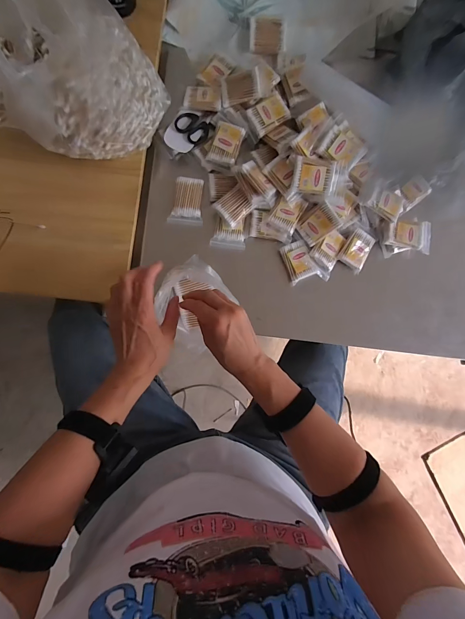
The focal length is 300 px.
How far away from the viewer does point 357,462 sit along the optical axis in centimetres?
31.8

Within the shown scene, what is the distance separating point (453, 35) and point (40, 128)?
67.7 cm

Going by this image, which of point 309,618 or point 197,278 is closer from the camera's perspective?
point 309,618

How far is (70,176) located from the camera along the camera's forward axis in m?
0.510

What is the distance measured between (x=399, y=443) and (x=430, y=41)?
1063mm

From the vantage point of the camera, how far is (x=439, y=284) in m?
0.607

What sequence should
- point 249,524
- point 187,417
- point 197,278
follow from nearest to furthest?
point 249,524
point 197,278
point 187,417

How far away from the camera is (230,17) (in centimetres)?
57.0

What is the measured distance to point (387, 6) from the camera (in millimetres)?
534

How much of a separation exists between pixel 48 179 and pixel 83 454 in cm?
44.1

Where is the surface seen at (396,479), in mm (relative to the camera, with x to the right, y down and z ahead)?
(550, 572, 1016)

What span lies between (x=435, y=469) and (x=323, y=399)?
0.772 metres

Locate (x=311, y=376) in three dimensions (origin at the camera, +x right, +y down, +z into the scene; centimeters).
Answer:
(14.7, 12.4, 56.5)

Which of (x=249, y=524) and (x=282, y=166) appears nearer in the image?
(x=249, y=524)

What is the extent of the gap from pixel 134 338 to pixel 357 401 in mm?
884

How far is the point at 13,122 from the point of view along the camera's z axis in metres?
0.407

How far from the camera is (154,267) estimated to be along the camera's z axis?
38.5 cm

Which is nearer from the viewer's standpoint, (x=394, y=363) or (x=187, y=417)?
(x=187, y=417)

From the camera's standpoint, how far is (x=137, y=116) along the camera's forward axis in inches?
18.68

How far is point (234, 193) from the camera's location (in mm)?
555

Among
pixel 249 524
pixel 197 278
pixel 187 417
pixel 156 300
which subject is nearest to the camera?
pixel 249 524

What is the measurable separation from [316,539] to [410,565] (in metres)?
0.075

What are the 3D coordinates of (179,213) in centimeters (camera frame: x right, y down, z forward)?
(-9.9, -17.9, 56.7)
